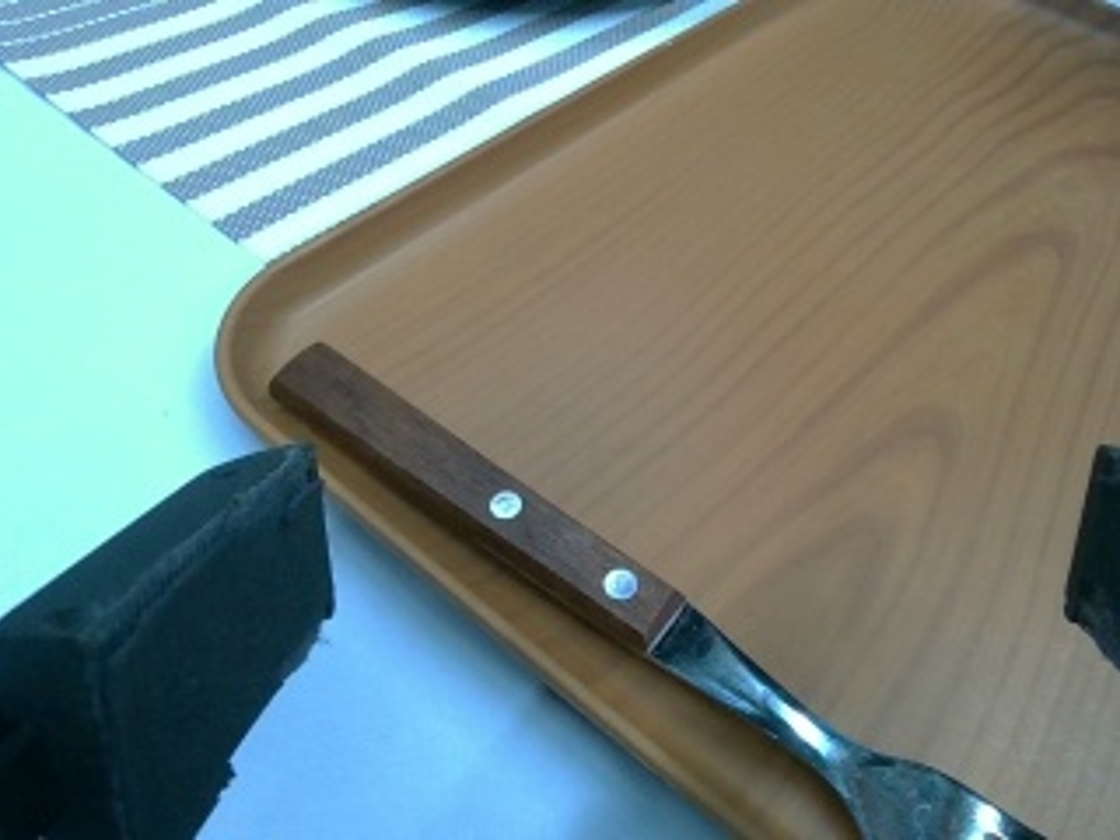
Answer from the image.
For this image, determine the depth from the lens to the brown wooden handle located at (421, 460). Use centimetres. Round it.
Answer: I'd estimate 15 centimetres.
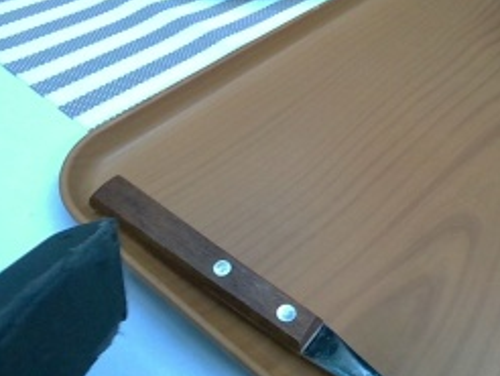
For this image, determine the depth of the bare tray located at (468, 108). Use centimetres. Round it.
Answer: I'd estimate 25 centimetres.
